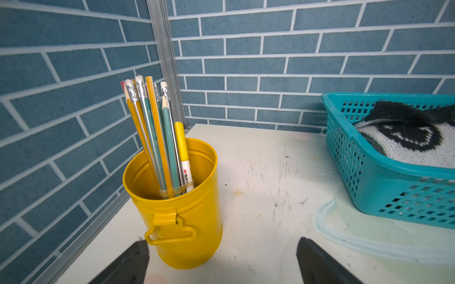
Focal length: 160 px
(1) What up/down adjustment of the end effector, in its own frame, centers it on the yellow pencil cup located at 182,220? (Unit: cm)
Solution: Down 2.2 centimetres
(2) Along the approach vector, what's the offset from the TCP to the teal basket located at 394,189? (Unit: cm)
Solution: 9.2 centimetres
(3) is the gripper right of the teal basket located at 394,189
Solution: Nope
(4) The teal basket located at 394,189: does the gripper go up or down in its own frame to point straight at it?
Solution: Down
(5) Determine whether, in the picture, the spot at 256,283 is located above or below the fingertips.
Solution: Below
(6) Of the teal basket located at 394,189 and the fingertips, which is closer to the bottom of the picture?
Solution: The fingertips
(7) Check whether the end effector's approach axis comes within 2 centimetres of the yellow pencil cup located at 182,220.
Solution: Nope
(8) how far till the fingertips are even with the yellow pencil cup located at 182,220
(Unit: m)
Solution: 0.034 metres
